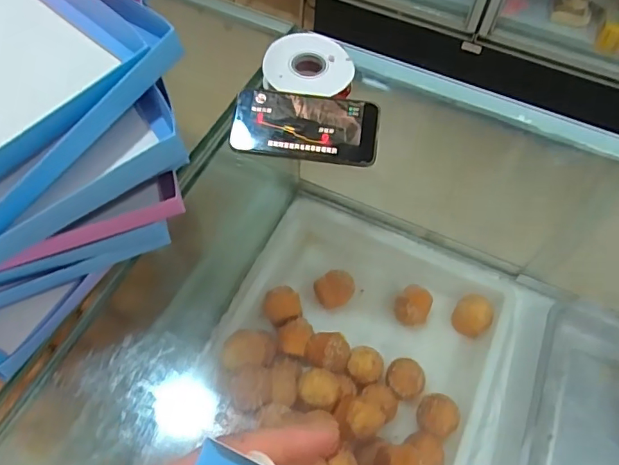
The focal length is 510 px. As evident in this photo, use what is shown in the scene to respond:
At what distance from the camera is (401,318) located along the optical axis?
0.811 metres

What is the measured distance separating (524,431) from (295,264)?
425 mm

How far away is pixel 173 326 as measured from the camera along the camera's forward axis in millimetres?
782

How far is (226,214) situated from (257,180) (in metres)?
0.079

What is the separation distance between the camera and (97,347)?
2.351 feet

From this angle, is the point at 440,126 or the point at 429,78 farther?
the point at 440,126

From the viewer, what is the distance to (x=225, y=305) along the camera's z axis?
33.33 inches

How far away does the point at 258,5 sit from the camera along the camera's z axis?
243.1 cm

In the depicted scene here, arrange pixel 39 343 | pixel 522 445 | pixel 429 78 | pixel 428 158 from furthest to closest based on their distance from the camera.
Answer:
pixel 428 158 → pixel 522 445 → pixel 429 78 → pixel 39 343

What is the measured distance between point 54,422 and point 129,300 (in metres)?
0.184

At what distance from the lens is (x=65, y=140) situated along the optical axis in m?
0.364

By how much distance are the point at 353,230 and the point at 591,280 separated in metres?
1.069

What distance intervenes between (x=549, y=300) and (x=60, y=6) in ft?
2.545

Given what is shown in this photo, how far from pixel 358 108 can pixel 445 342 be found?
440mm

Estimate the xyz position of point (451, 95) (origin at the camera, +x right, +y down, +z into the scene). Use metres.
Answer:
(0.180, -0.173, 0.648)

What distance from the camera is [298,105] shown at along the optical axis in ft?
1.892

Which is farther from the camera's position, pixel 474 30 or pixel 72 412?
pixel 474 30

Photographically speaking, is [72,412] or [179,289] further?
[179,289]

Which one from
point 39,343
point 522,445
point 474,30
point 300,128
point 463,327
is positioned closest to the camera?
point 39,343

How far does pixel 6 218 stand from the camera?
35.6cm

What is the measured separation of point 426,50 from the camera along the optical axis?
6.021 ft

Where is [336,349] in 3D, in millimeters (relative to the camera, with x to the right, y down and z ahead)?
(38, 168, 740)

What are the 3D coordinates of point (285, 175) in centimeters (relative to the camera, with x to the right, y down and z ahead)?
(-4.3, -10.2, 90.7)
